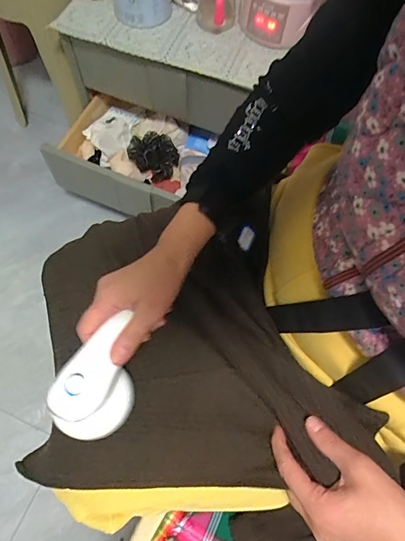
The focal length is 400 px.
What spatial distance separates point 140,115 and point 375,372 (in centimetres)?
96.1

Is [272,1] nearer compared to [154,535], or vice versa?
[154,535]

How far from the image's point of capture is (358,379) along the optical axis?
1.189 feet

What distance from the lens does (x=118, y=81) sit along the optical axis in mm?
972

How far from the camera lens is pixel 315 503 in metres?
0.325

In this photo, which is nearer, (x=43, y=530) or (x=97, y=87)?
(x=43, y=530)

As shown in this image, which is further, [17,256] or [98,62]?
[17,256]

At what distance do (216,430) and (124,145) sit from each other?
2.763ft

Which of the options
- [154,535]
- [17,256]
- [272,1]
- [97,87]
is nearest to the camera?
[154,535]

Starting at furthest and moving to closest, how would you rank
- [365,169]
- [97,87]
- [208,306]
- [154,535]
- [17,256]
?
1. [17,256]
2. [97,87]
3. [154,535]
4. [208,306]
5. [365,169]

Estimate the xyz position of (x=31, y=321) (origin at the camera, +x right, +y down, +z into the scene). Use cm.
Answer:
(-45.6, 13.5, 107.4)

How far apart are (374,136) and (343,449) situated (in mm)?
256

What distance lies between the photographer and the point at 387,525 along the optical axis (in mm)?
305

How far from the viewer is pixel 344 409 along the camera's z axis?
0.373 metres

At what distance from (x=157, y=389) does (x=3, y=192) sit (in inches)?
42.24

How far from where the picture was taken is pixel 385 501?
0.308m

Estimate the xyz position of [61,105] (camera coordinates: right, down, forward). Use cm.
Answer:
(-49.3, -57.9, 138.9)

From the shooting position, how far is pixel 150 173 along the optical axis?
1003 millimetres

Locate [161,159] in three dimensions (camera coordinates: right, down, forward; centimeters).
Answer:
(-10.1, -27.9, 98.9)

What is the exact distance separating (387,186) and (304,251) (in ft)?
0.541

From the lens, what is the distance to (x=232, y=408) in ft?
1.295

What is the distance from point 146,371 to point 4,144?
3.910ft

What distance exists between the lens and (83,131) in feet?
3.353
